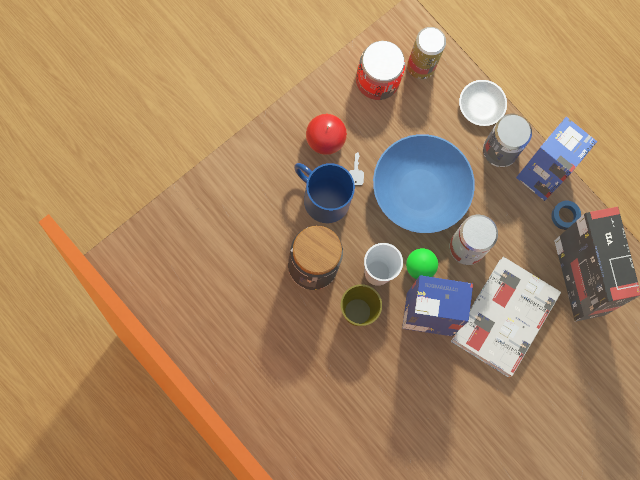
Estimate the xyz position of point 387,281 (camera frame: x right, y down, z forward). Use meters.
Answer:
(0.117, 0.072, 2.194)

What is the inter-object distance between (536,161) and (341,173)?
34.0cm

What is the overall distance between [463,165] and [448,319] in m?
0.329

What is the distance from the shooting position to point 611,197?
129.92 inches

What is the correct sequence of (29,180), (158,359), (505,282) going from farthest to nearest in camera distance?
(29,180)
(505,282)
(158,359)

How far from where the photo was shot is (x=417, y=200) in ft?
7.552

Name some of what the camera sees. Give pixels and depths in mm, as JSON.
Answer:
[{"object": "book", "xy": [506, 317], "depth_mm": 2240}, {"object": "mug", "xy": [327, 191], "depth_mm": 2296}]

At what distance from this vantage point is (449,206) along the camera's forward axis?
2.293 m

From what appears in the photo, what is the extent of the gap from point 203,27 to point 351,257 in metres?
1.264

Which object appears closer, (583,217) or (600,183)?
(583,217)

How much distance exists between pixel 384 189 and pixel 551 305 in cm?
36.1

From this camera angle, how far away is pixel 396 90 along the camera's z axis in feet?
7.665

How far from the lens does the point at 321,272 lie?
212.1 cm

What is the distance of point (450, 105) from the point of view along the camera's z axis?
2349 mm

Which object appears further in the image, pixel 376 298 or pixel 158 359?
pixel 376 298

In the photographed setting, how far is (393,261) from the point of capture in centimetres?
222.8

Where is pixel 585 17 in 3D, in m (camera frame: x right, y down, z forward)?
(0.712, -0.596, 3.404)

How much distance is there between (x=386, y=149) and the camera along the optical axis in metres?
2.270
